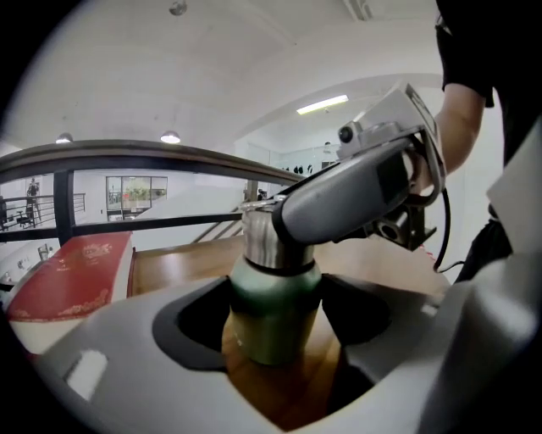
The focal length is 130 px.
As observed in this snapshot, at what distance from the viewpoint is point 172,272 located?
184 mm

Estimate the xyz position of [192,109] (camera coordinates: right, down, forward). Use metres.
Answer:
(-2.283, -3.005, 2.603)

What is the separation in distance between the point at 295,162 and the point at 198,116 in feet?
10.919

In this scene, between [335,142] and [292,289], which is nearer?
[292,289]

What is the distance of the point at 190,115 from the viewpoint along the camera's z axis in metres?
2.809

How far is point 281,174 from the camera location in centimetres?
63.2

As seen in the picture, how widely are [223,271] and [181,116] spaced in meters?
4.800

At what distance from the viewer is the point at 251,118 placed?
194.6cm

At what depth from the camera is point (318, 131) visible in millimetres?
2911

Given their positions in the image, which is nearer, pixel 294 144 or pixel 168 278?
pixel 168 278

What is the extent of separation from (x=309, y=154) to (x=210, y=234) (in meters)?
3.157

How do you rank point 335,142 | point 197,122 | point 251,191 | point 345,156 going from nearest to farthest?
point 345,156
point 251,191
point 335,142
point 197,122

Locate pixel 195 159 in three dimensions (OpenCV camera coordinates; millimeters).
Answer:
(-241, -173, 338)

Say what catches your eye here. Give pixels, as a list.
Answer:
- lid (261, 242)

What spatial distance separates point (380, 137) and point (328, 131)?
3.628m

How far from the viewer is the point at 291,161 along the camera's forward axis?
12.098ft

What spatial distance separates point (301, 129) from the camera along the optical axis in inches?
126.92

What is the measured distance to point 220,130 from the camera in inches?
112.84
